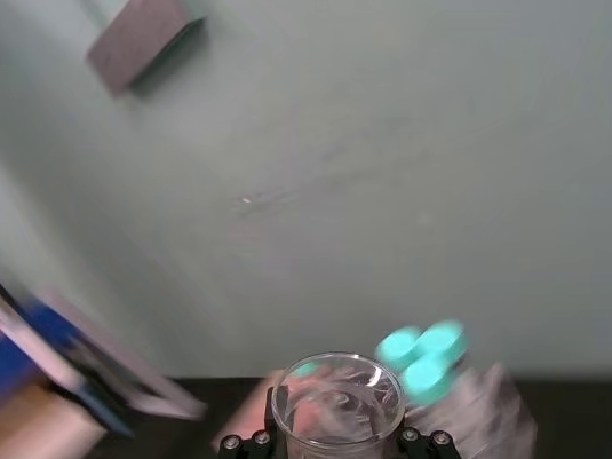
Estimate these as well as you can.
measured distance pixel (64, 16) to pixel (540, 184) (meters)	0.845
pixel (547, 240) z-depth (meters)	0.688
camera depth of pixel (487, 145) (meters)	0.634
sensor-to-pixel (64, 16) distance (meters)	0.805
pixel (335, 315) camera distance (meters)	1.031
distance camera to pixel (367, 421) (meters)	0.146
farther target (pixel (540, 184), pixel (160, 433))	pixel (160, 433)
